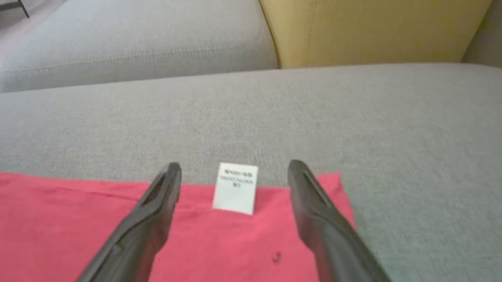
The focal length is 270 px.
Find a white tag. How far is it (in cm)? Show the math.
Pixel: (236, 181)
Opposite edges: (215, 186), (255, 190)
Size in pixels = √((255 - 215)² + (190 - 186)²) = 40 px
True size ≈ 2.8 cm
Distance from the camera = focal length × true size / size in pixels = 270 × 2.8 / 40 = 18.9 cm
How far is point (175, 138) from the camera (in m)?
0.236
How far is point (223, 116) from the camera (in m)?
0.255
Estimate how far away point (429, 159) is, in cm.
20.0
